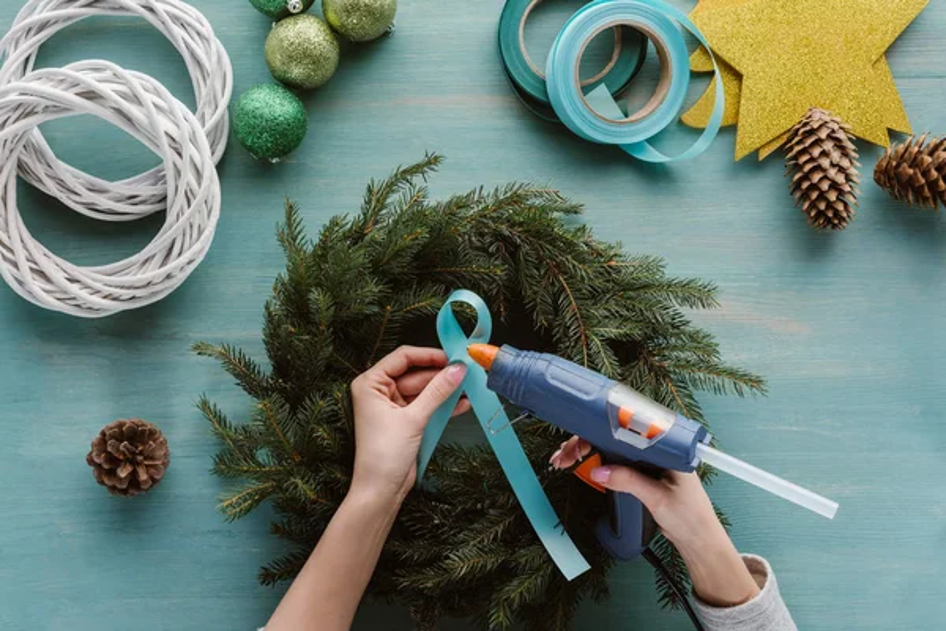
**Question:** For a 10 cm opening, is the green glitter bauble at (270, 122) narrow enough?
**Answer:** yep

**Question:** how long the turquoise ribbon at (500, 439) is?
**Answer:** 19.9 cm

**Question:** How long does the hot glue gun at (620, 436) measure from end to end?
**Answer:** 24.5 cm

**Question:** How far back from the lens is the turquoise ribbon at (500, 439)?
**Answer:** 85.4 cm

